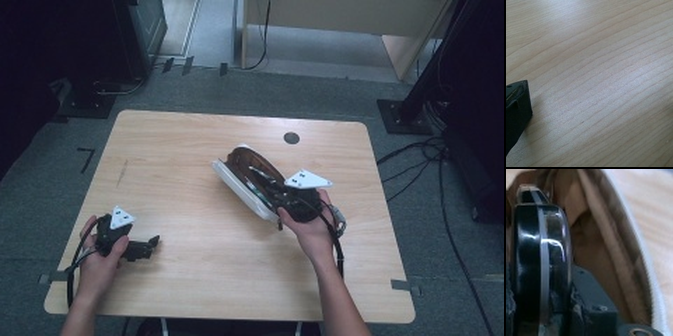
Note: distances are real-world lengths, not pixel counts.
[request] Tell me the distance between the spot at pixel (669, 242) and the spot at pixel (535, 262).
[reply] 0.248 m
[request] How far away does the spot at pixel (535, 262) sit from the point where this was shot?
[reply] 0.084 m
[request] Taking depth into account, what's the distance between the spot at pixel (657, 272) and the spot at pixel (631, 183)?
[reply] 0.143 m
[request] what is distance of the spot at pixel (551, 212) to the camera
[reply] 0.094 m
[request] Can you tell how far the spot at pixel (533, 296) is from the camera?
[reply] 0.083 m
